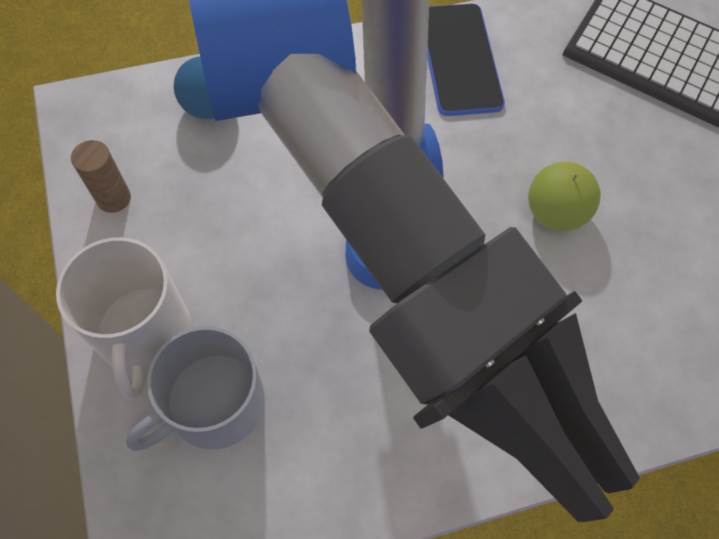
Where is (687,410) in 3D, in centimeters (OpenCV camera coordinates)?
(31.3, 13.5, 67.9)

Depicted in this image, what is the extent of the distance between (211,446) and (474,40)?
21.73 inches

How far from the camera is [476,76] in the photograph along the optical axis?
2.713 feet

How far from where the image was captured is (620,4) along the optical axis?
0.87 m

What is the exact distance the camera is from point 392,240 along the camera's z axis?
11.18 inches

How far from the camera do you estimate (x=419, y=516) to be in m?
0.63

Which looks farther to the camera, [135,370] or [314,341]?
[314,341]

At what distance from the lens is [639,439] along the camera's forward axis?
666 millimetres

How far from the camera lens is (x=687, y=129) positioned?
816 mm

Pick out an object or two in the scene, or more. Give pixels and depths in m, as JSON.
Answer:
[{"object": "mug", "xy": [119, 302], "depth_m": 0.702}, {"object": "phone", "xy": [462, 61], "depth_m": 0.835}]

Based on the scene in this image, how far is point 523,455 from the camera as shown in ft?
0.95

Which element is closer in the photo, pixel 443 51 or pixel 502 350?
pixel 502 350

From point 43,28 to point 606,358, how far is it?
190.0 cm

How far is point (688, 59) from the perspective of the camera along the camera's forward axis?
0.84 meters

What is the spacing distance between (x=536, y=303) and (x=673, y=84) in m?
0.64

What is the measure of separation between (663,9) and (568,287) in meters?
0.40

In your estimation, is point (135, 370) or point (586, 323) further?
point (586, 323)

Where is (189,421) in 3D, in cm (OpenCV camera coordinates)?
(-15.6, 14.0, 65.6)
